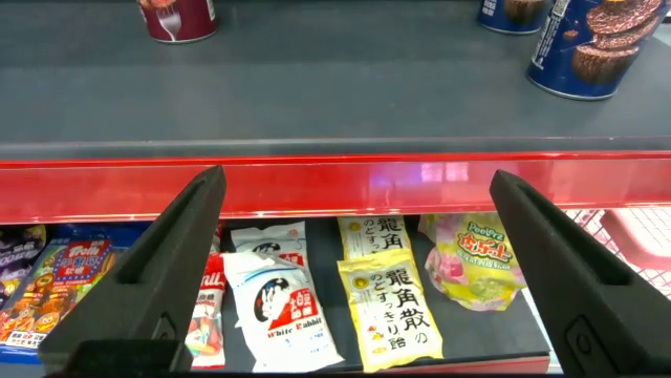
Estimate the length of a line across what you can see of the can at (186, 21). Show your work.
Real span: about 5.7 cm
Edge pixels: (145, 21), (215, 21)
Span in the image = 215 - 145 = 70 px
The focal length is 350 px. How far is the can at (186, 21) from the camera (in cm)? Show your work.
Distance from the camera = focal length * real span / span in the image = 350 * 5.7 / 70 = 28.5 cm
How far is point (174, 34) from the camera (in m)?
0.284
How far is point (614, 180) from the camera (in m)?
0.205
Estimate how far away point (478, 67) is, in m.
0.262
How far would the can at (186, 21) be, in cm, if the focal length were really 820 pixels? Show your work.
Distance from the camera = focal length * real span / span in the image = 820 * 5.7 / 70 = 66.8 cm
